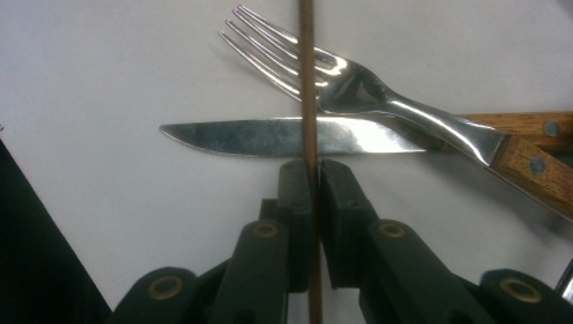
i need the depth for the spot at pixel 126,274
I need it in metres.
The camera is 0.108 m from the spot at pixel 126,274.
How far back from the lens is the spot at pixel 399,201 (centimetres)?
It's about 11.2 cm away.
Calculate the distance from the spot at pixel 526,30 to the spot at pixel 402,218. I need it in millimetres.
It comes to 95 mm.
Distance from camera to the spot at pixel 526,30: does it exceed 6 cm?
Yes
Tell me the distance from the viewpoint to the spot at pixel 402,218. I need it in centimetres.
It's about 11.1 cm away.
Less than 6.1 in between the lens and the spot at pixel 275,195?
Yes
